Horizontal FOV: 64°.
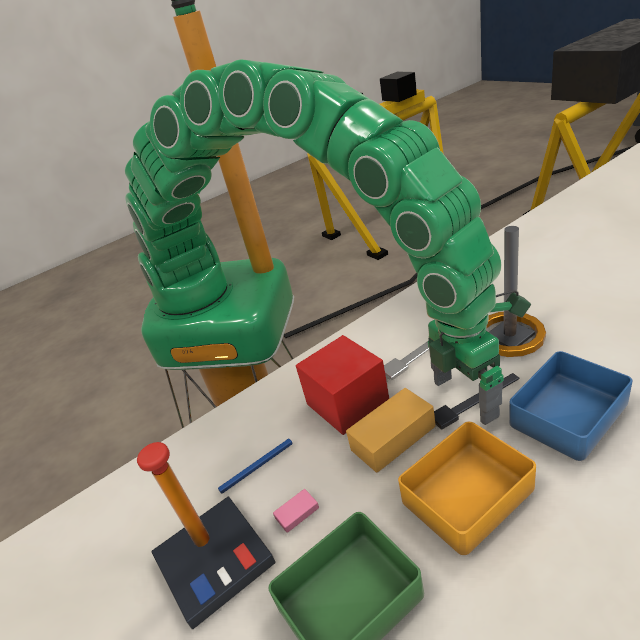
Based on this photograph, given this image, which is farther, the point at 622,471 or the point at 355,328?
the point at 355,328

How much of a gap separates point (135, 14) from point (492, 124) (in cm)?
290.4

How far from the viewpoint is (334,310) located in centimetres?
260.2

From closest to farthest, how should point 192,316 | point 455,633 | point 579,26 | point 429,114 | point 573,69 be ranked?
point 455,633
point 192,316
point 573,69
point 429,114
point 579,26

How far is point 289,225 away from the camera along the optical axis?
355.0cm

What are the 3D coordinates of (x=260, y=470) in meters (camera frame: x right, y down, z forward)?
(-0.090, 0.227, 0.775)

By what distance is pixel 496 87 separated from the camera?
5304mm

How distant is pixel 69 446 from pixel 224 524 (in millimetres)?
1773

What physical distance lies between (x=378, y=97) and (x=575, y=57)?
9.182ft

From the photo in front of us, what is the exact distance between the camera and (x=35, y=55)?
3245 millimetres

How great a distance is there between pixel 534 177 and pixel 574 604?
10.863 feet

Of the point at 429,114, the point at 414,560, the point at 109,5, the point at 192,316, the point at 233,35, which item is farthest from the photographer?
the point at 233,35

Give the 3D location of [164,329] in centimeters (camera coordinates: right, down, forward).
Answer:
(-34.3, 2.1, 113.4)

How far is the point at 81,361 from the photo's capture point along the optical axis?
2685 millimetres

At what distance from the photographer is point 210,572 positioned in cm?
63.5

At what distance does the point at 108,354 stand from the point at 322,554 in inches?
92.56

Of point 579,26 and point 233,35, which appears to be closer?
point 233,35

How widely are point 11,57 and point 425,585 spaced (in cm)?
380.9

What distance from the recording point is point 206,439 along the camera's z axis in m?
0.850

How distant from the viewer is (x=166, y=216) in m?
0.927

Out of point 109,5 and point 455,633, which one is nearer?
point 455,633

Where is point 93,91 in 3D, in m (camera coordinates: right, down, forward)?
(-1.543, -1.557, 3.505)

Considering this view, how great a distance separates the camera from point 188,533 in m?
0.621
